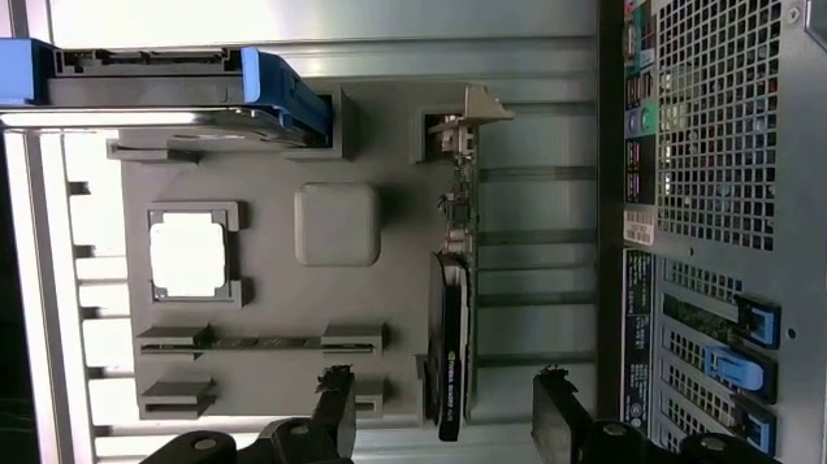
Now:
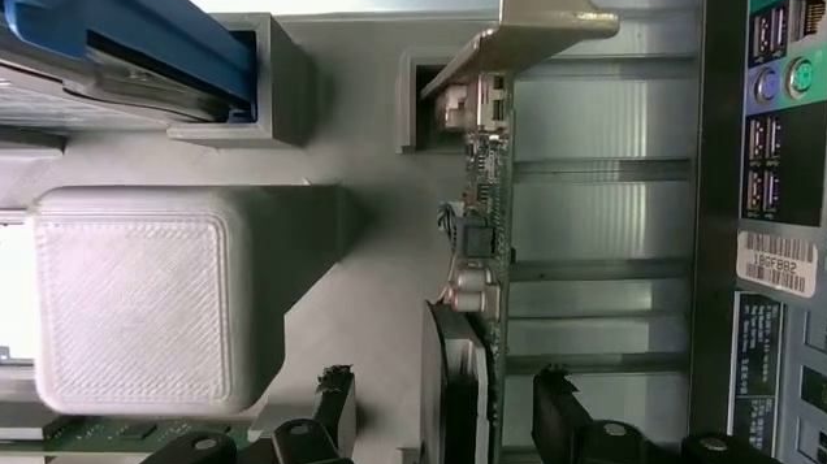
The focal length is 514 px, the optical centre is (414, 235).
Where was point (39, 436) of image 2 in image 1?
[191, 342]
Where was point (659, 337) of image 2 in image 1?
[580, 280]
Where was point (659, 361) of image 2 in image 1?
[581, 296]
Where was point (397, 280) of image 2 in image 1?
[411, 244]
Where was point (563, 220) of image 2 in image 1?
[517, 205]
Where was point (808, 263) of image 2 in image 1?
[650, 225]
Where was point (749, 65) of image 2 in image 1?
[626, 108]
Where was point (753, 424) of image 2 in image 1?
[637, 332]
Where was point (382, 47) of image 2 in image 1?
[401, 97]
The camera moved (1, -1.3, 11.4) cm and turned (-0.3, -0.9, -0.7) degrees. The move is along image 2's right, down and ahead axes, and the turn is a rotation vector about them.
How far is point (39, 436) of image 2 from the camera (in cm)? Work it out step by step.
Match in image 1: (191, 342)
Lens distortion: small
With the camera's turn undone = (191, 342) rotated by (0.3, 0.9, 0.7) degrees = (199, 336)
Shift in x = 199 - 39 = 160 px
Pixels from centre = 199 - 414 = -215 px
Depth = (focal length · move right - pixels from centre · move ahead) / shift = (514 · 1 - (-215) · 11.4) / 160 = (514 - (-2451)) / 160 = 2965 / 160 = 18.5 cm
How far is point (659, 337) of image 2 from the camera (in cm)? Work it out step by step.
Match in image 1: (580, 280)
Lens distortion: small
With the camera's turn undone = (580, 280) rotated by (0.3, 0.9, 0.7) degrees = (588, 280)
Shift in x = 588 - 659 = -71 px
Pixels from centre = 588 - 414 = 174 px
Depth = (focal length · move right - pixels from centre · move ahead) / shift = (514 · 1 - 174 · 11.4) / (-71) = (514 - 1983.6) / (-71) = -1469.6 / (-71) = 20.7 cm
